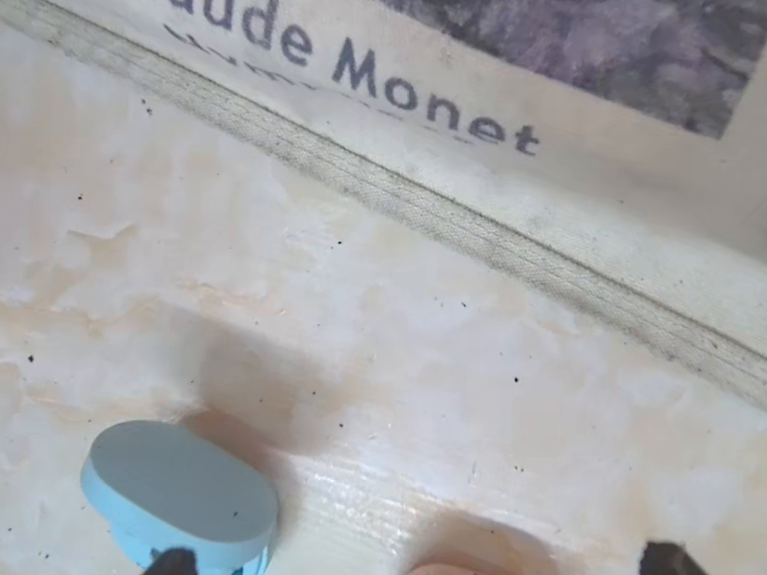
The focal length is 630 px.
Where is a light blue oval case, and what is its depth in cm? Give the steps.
Pixel: (175, 495)
Edge pixels: (88, 453), (268, 559)
Apparent span = √((268 - 88)² + (559 - 453)²) = 209 px
Actual span ≈ 6.1 cm
Distance from the camera = focal length × actual span / apparent span = 630 × 6.1 / 209 = 18.4 cm
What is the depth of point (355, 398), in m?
0.21
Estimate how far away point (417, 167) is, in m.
0.20
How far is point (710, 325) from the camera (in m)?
0.19
